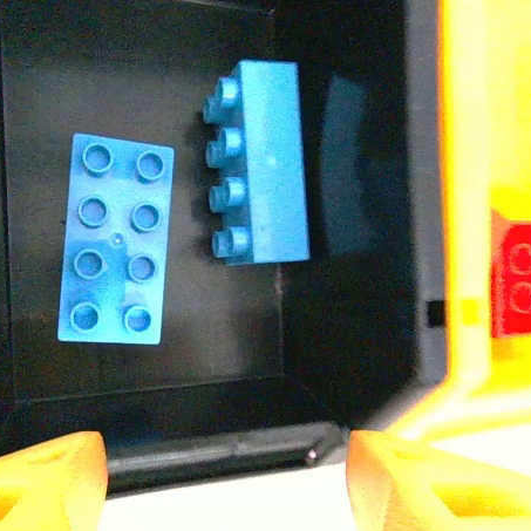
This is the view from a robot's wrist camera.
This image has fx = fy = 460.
In the camera view, is neither 'the gripper is left of the red brick near (521,279)' nor 'the red brick near (521,279) is right of the gripper' false?
yes
If I draw an arrow from the gripper to the red brick near (521,279), does it point right or left?
right
